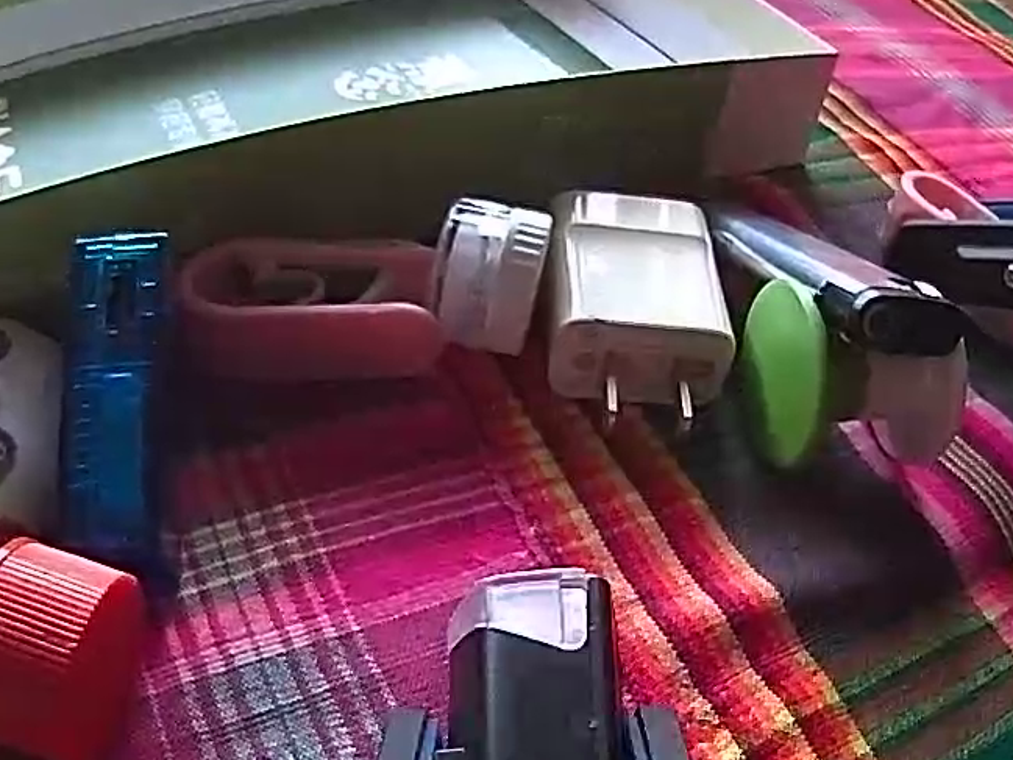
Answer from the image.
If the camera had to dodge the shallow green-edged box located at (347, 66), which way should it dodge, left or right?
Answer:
right
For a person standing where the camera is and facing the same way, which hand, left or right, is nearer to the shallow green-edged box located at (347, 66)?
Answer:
left
